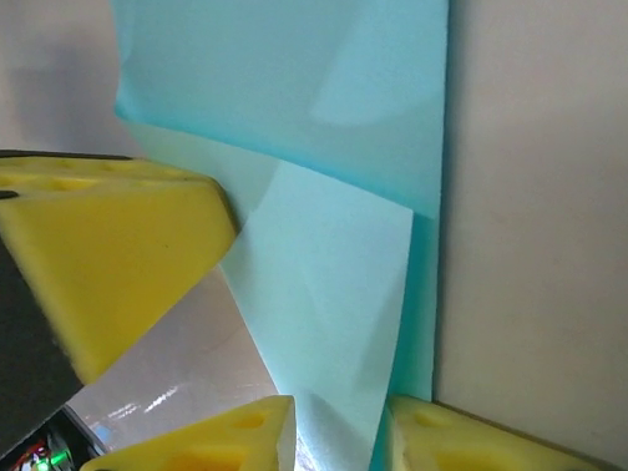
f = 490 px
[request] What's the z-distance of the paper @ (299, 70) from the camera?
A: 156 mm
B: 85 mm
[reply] B
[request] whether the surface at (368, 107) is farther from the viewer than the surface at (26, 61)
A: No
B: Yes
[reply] A
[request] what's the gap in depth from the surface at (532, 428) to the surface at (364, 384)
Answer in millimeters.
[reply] 22 mm
